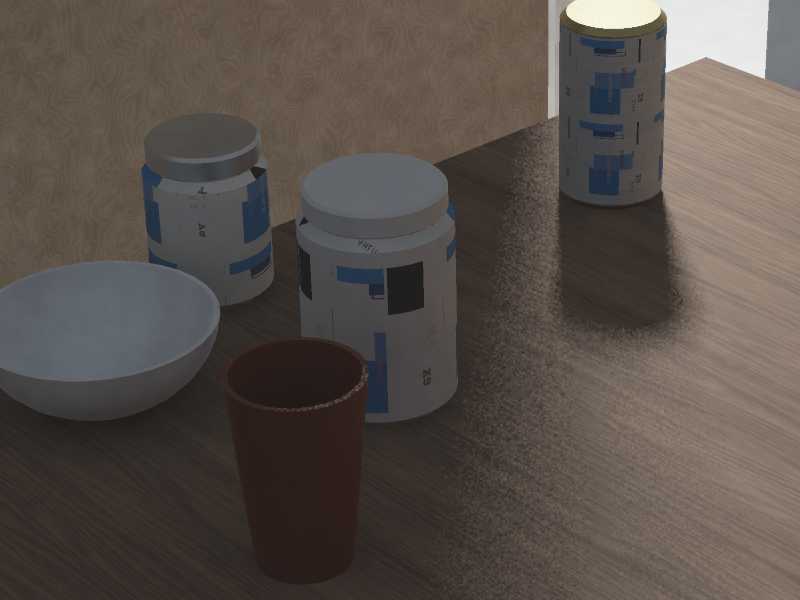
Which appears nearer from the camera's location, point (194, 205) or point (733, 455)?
point (733, 455)

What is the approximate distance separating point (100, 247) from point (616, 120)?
1.266 ft

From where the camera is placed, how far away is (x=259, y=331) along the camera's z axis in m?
1.337

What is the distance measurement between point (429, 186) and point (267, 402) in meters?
0.158

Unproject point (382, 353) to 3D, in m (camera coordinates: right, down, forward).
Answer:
(-0.009, 0.028, 1.214)

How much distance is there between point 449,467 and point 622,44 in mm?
332

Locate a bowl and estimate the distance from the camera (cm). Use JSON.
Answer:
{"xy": [103, 337], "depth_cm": 131.6}

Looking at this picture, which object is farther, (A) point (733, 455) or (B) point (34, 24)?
(B) point (34, 24)

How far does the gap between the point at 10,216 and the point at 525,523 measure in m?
0.525

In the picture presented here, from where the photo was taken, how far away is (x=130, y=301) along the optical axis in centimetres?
132.0

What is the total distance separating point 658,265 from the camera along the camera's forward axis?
139.6 centimetres

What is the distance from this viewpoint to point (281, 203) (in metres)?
1.696

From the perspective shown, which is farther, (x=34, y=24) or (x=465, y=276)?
(x=34, y=24)

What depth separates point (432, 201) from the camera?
3.916 feet

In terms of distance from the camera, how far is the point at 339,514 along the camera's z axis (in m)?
1.102

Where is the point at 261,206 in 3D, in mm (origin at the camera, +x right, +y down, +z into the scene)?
(-80, -54, 1344)

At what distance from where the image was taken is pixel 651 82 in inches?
56.16

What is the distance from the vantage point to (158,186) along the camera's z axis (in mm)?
1326
